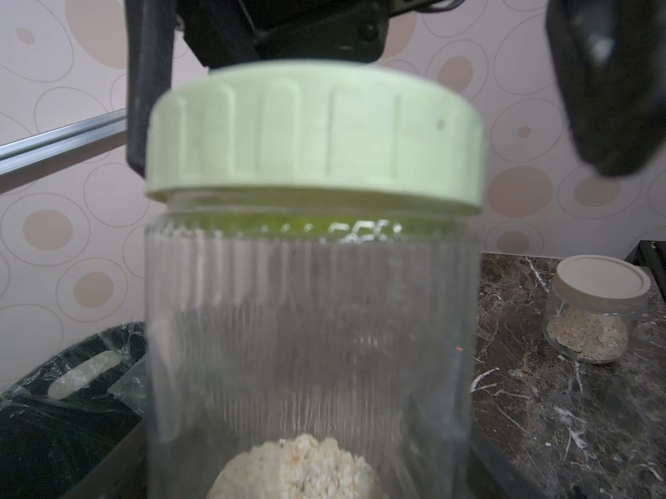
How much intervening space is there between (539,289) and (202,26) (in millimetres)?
600

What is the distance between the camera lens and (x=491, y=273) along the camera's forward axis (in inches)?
22.53

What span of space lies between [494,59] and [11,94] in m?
0.746

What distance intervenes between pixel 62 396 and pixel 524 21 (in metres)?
0.774

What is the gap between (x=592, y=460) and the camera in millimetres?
326

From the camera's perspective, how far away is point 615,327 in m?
0.365

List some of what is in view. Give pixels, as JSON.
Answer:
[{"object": "tilted green-lidded jar", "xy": [310, 323]}]

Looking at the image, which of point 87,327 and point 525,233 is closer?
point 87,327

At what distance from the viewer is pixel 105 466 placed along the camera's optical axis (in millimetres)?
56

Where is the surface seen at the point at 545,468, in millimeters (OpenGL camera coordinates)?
(225, -221, -326)

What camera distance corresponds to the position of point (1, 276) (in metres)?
0.344

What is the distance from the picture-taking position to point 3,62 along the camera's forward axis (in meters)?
0.328

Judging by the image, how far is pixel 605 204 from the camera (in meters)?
0.558

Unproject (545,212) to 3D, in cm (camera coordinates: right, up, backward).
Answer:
(41.8, 6.9, -60.5)

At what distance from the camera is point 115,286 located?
0.471 metres

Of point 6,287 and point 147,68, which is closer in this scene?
point 147,68

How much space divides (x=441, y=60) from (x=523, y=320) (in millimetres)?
452

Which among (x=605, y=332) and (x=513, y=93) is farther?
(x=513, y=93)
